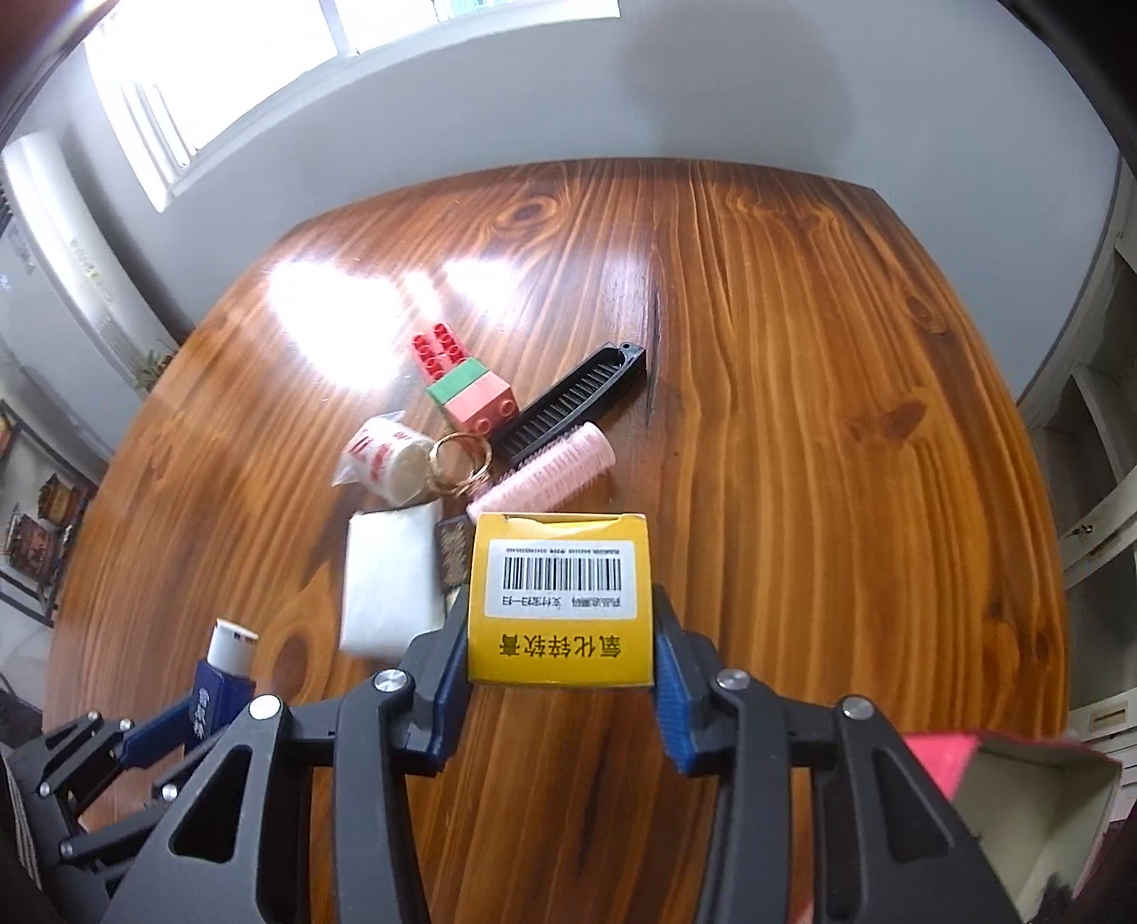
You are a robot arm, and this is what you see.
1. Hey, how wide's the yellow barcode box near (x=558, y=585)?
Something like 1.7 in.
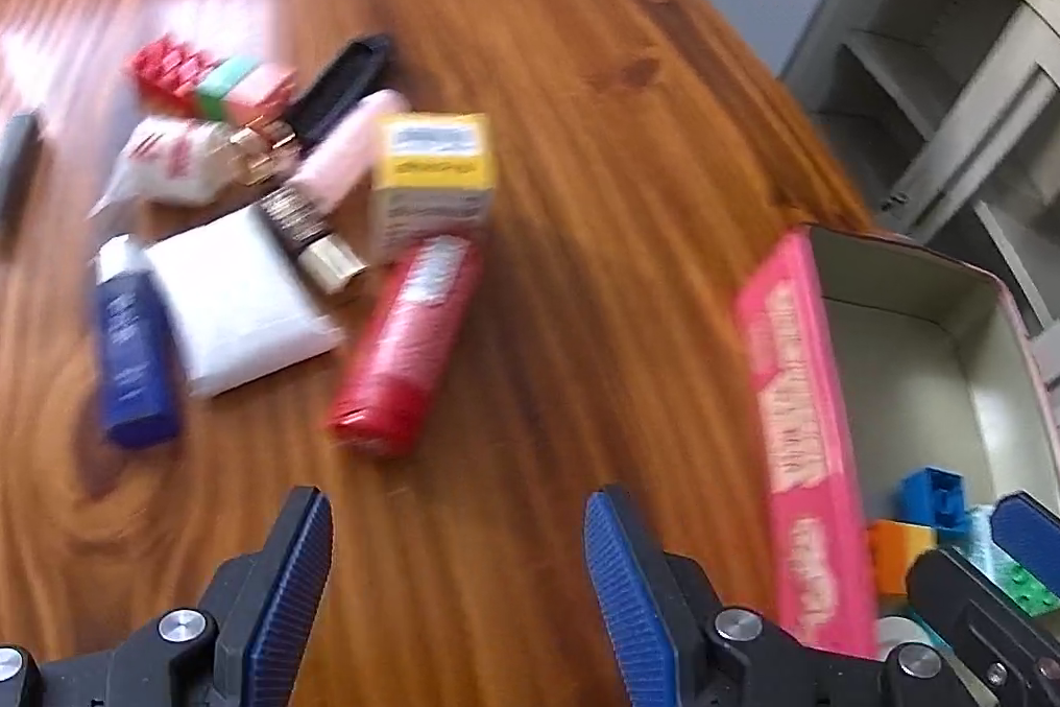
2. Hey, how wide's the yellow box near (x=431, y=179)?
Something like 1.9 in.
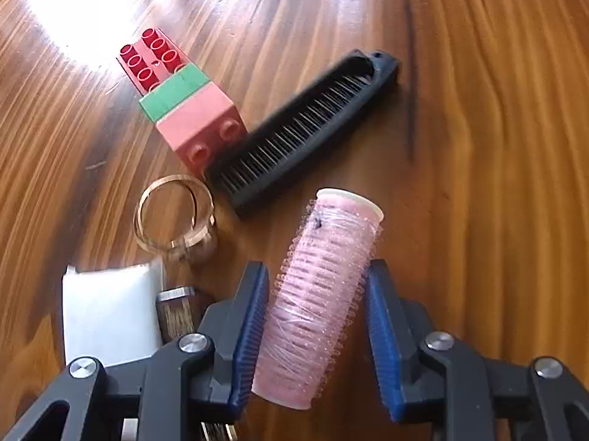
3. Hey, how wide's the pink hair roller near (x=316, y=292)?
Something like 1.0 in.
